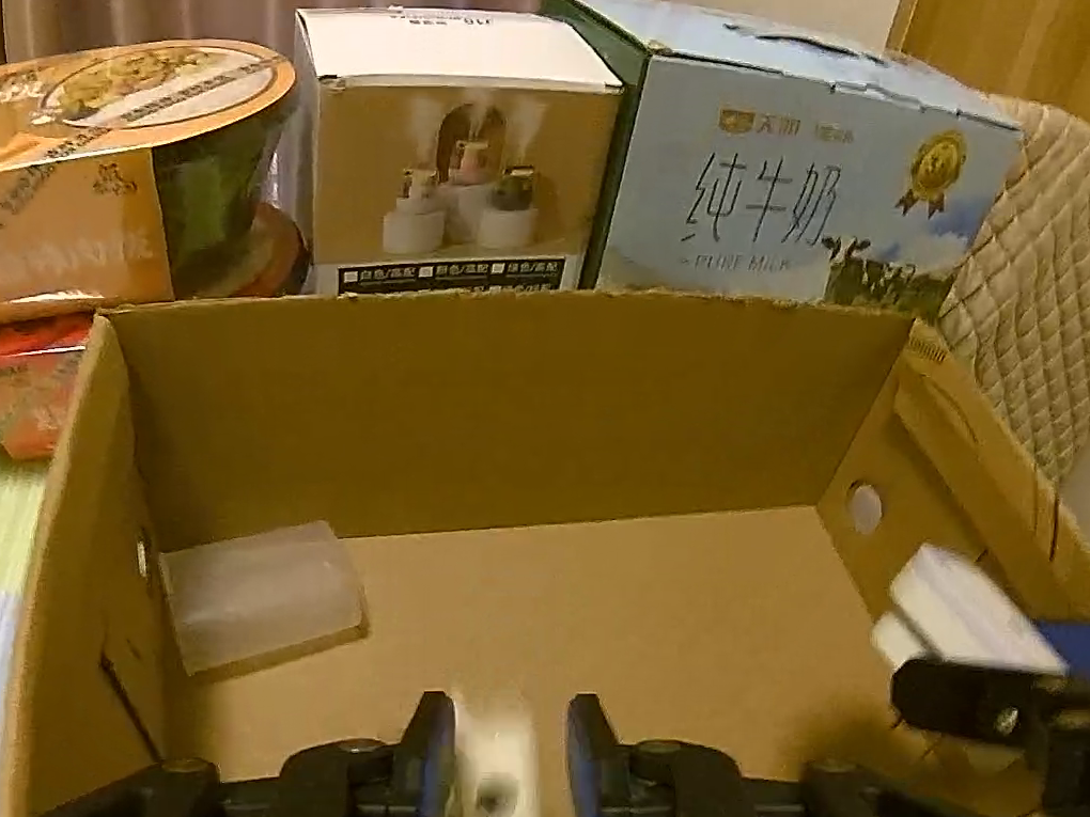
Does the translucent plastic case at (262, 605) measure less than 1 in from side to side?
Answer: No.
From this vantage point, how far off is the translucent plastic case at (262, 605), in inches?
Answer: ~11.4 in.
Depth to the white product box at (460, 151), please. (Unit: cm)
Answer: ~30.5 cm.
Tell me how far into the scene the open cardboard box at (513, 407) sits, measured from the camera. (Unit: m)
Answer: ~0.302 m.
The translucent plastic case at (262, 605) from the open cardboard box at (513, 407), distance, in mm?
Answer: ~121 mm.
